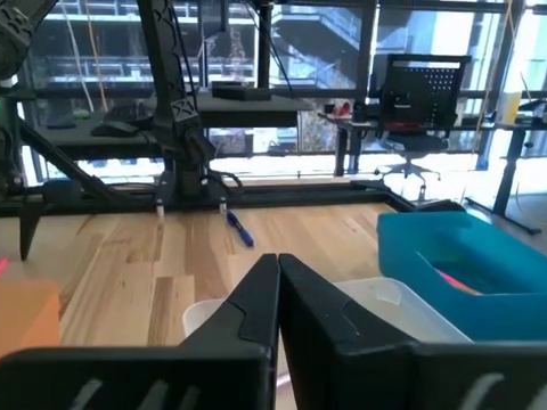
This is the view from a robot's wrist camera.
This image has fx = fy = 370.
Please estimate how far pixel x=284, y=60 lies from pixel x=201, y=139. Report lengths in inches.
123.7
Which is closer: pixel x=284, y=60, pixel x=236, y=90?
pixel x=236, y=90
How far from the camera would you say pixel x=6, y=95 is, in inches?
15.4
